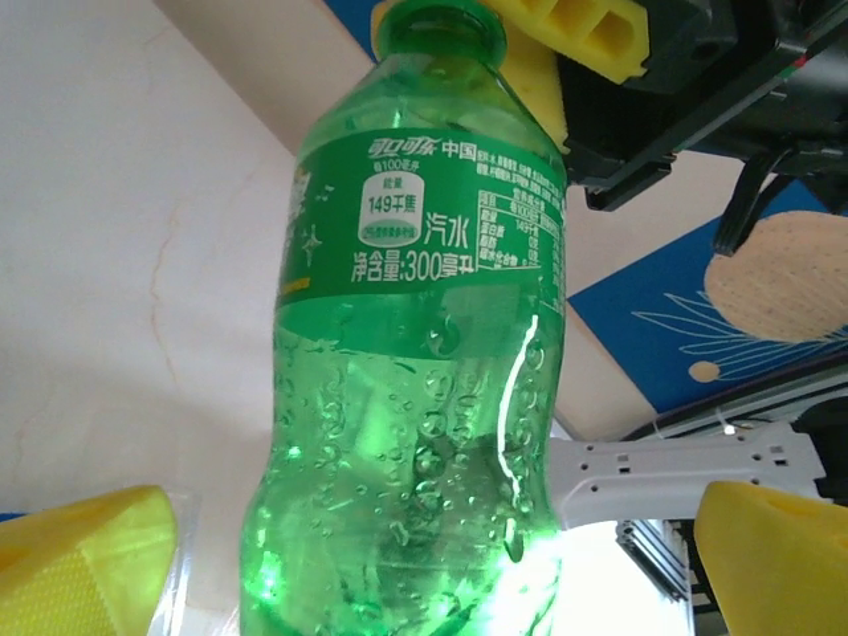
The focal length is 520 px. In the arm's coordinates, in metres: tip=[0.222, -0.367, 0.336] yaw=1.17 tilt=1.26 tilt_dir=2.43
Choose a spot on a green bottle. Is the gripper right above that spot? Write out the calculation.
Green bottle: pixel (411, 398)
Where the gripper would land: (433, 511)
Gap right in the picture ≈ -0.018 m
Gap up in the picture ≈ 0.010 m
Picture right, in the arm's axes = (cos(yaw), sin(yaw)) = (cos(1.17), sin(1.17)) = (0.390, 0.921)
Picture up, in the arm's axes = (-sin(yaw), cos(yaw)) = (-0.921, 0.390)
Move = gap right · picture right + gap up · picture up = -0.018 · (0.390, 0.921) + 0.010 · (-0.921, 0.390) = (-0.016, -0.013) m
Goal = tip + move = (0.222, -0.367) + (-0.016, -0.013) = (0.206, -0.380) m
Length of the move = √((-0.016)² + (-0.013)²) = 0.021 m
Lined up (within 0.02 m)? 0.021 ≥ 0.02, so no
